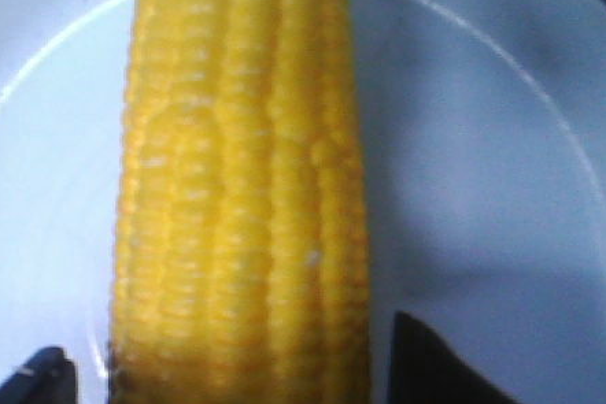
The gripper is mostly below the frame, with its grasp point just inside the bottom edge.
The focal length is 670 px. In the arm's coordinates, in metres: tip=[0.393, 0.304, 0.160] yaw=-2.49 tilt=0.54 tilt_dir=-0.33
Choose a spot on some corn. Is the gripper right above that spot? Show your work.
Corn: at (237, 384)
Where the gripper would land: (240, 392)
Gap right in the picture ~ 0.004 m
Gap up in the picture ~ 0.003 m
Picture right, in the arm's axes = (cos(yaw), sin(yaw)) = (cos(-2.49), sin(-2.49)) = (-0.795, -0.606)
Picture up, in the arm's axes = (-sin(yaw), cos(yaw)) = (0.606, -0.795)
Move = gap right * picture right + gap up * picture up = 0.004 * (-0.795, -0.606) + 0.003 * (0.606, -0.795) = (-0.001, -0.005) m
Goal = tip + move = (0.393, 0.304) + (-0.001, -0.005) = (0.392, 0.299) m
Distance to move = sqrt((-0.001)**2 + (-0.005)**2) = 0.005 m
Lined up (within 0.02 m)? 0.005 < 0.02, so yes
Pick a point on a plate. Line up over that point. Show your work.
Plate: at (516, 103)
Where the gripper would land: (240, 392)
Gap right in the picture ~ 0.049 m
Gap up in the picture ~ 0.052 m
Picture right, in the arm's axes = (cos(yaw), sin(yaw)) = (cos(-2.49), sin(-2.49)) = (-0.795, -0.606)
Picture up, in the arm's axes = (-sin(yaw), cos(yaw)) = (0.606, -0.795)
Move = gap right * picture right + gap up * picture up = 0.049 * (-0.795, -0.606) + 0.052 * (0.606, -0.795) = (-0.007, -0.071) m
Goal = tip + move = (0.393, 0.304) + (-0.007, -0.071) = (0.386, 0.233) m
Distance to move = sqrt((-0.007)**2 + (-0.071)**2) = 0.071 m
Already lined up (within 0.02 m)? 0.071 >= 0.02, so no
